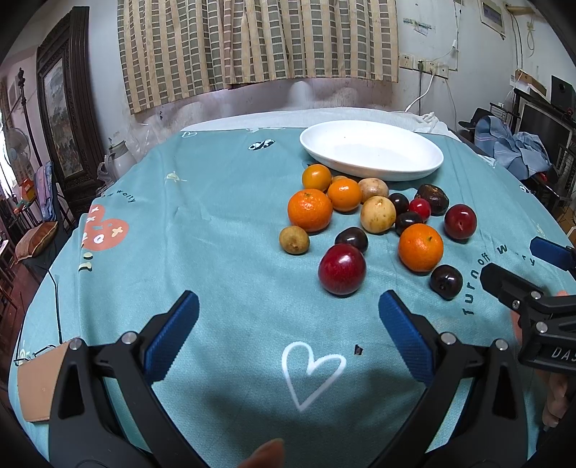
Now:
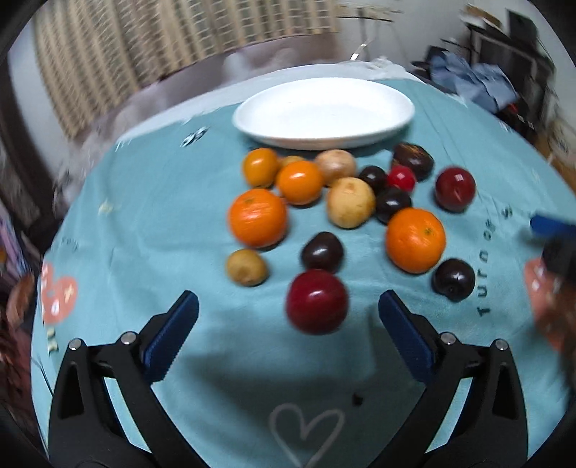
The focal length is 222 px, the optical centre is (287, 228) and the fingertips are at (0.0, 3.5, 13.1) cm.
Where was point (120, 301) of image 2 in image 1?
[176, 246]
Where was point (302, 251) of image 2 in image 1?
[337, 236]
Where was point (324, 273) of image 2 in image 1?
[353, 247]
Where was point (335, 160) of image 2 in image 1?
[373, 184]
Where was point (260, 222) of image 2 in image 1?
[312, 210]
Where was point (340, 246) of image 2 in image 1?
[366, 239]
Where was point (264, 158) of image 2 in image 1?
[321, 171]
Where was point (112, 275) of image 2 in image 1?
[174, 224]
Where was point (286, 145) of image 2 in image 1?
[338, 168]
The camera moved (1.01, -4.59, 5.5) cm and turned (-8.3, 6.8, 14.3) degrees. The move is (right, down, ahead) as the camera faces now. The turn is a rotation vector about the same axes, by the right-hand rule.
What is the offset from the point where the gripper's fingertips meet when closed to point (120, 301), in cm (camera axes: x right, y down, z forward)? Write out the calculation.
Same point in image 1: (176, 246)
Lens distortion: too large to triangulate
Depth ≈ 15.0 cm
Right of the camera ≈ -15.1 cm
Down from the camera ≈ 6.6 cm
From the fingertips = (right, down, depth) − fingertips = (-15.1, 6.6, 15.0) − (0.0, 3.5, 13.1) = (-15.1, 3.1, 1.9) cm
Would the fingertips close on that exact spot? no
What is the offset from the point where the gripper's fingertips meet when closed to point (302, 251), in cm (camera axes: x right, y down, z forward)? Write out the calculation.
Same point in image 1: (337, 236)
Lens distortion: small
Corrected for the turn = (337, 236) rotated by (8.3, -6.8, -14.3) degrees = (307, 195)
Disparity in y = 195 − 251 = -56 px
Pixels from centre = 195 − 228 = -33 px
Depth = (focal length × move down − pixels from centre × move ahead) / disparity = (222 × (-4.59) − (-33) × 5.5) / (-56) = (-1018.98 − (-181.5)) / (-56) = -837.48 / (-56) = 15.0 cm
Right of the camera = (x − centre x) × depth / focal length = (302 − 287) × 15.0 / 222 = 1.0 cm
Down from the camera = (y − centre y) × depth / focal length = (251 − 228) × 15.0 / 222 = 1.6 cm
From the fingertips = (right, down, depth) − fingertips = (1.0, 1.6, 15.0) − (0.0, 3.5, 13.1) = (1.0, -1.9, 1.9) cm
Would the fingertips close on that exact spot? no
